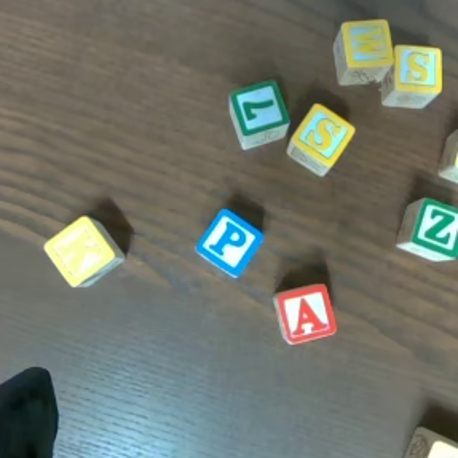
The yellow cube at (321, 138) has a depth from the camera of 31 cm.
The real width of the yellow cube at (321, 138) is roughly 3 cm.
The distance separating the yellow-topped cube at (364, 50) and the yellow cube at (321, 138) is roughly 6 cm.
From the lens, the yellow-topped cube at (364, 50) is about 32 cm away.
